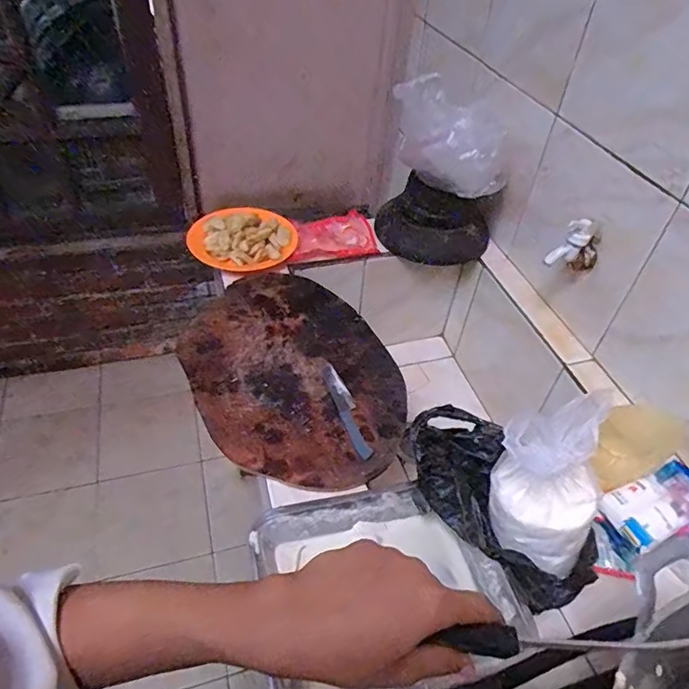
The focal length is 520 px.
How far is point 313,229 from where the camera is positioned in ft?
3.601

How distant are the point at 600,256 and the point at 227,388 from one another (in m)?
0.642

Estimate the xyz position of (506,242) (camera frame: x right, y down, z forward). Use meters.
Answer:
(0.337, -0.212, 1.086)

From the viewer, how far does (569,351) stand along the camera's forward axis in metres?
0.933

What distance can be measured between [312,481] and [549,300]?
0.574 metres

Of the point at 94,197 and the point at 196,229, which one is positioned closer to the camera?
the point at 196,229

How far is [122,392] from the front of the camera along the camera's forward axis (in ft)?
5.924

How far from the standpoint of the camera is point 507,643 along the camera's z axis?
0.302 metres

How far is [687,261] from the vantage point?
27.97 inches

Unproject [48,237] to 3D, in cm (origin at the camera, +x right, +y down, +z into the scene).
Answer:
(-86.0, -31.2, 151.7)

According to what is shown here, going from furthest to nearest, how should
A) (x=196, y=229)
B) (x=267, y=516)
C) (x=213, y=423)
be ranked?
(x=196, y=229) → (x=213, y=423) → (x=267, y=516)

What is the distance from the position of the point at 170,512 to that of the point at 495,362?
110.7cm

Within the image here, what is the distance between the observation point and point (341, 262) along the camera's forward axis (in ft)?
3.635

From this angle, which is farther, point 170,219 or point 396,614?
point 170,219

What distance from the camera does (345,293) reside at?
1.164 metres

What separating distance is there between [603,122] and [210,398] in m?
0.732

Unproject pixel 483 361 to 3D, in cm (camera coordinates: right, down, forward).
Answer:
(31.8, 4.0, 119.7)

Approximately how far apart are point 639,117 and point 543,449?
52.6 cm

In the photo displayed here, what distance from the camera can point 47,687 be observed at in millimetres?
289

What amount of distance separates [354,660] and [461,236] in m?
0.959

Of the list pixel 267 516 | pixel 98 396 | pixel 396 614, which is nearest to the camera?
pixel 396 614

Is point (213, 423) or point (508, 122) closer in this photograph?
point (213, 423)

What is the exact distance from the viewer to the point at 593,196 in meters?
0.850
